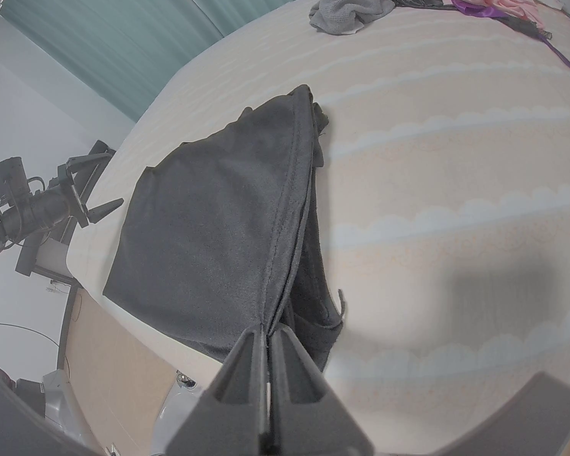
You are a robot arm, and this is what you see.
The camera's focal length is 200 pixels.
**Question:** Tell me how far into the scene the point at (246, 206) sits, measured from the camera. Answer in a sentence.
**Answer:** The camera is separated from the point at (246, 206) by 6.1 in.

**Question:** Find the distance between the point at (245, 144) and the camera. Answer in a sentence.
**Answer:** The point at (245, 144) appears at a camera distance of 7.3 in.

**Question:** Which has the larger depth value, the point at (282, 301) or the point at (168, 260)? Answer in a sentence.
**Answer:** Comparing the point at (282, 301) with the point at (168, 260), the object at greater depth is the point at (168, 260).

